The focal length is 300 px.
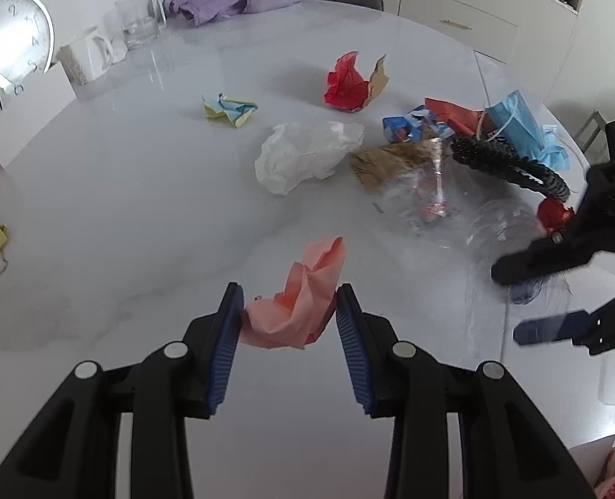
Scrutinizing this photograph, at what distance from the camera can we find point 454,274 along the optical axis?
0.234 meters

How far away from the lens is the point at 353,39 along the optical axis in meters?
0.463

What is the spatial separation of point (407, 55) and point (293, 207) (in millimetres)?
400

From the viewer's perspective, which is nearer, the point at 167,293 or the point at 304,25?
the point at 167,293

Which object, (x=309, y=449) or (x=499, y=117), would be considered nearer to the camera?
(x=309, y=449)

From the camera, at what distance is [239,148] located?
30.0 centimetres

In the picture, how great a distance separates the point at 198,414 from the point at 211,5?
73.1cm

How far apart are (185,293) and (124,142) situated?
0.231 m

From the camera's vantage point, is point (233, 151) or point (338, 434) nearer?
point (338, 434)

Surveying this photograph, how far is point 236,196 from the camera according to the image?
10.57 inches

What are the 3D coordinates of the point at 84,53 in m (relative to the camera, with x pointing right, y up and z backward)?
(-0.409, 0.354, -0.356)

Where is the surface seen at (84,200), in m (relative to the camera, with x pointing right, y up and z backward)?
(-0.244, 0.048, -0.264)

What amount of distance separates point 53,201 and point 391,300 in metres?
0.377

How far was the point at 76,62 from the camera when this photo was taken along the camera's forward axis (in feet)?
1.189

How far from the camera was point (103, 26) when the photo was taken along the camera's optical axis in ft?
1.361

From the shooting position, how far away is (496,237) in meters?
0.253

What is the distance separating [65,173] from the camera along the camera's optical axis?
0.935 ft
